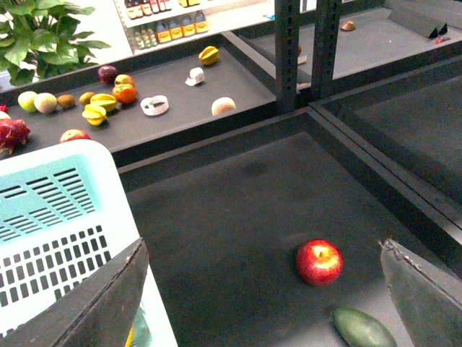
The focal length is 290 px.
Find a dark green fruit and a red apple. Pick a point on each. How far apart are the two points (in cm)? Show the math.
Dark green fruit: pixel (362, 326), depth ≈ 43.2 cm
Red apple: pixel (319, 262), depth ≈ 49.4 cm
Gap in the image plane ≈ 9.2 cm
Depth gap = 49.4 - 43.2 = 6.2 cm
Distance = √(gap in the image plane² + depth gap²) = √(9.2² + 6.2²) = 11.1 cm
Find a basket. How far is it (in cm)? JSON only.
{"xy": [65, 210], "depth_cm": 40.2}
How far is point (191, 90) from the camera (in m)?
1.104
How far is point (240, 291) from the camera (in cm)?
53.6
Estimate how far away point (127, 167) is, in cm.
73.3
